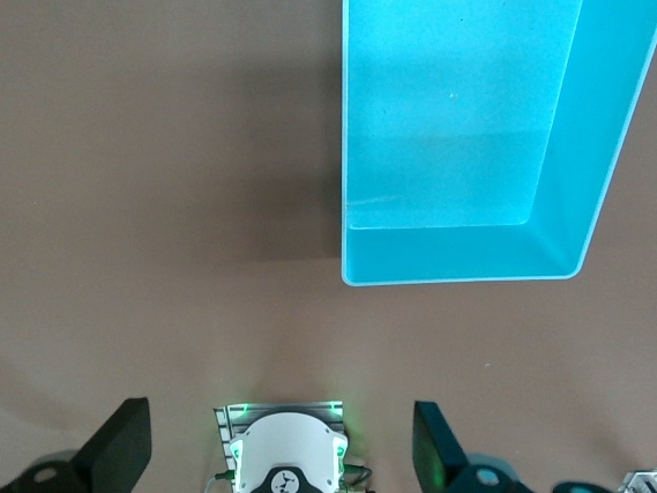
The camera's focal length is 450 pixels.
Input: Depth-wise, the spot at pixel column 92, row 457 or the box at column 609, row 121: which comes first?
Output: The spot at pixel column 92, row 457 is closest.
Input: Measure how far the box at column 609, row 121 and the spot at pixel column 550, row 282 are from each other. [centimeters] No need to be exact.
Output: Roughly 24 centimeters.
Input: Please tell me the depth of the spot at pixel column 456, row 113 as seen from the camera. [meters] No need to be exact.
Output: I'd estimate 0.47 meters.
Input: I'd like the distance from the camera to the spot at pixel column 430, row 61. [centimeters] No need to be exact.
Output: 44 centimeters from the camera.
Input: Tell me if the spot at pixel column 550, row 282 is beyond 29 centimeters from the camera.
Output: Yes.
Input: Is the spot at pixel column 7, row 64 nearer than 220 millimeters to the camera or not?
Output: No.
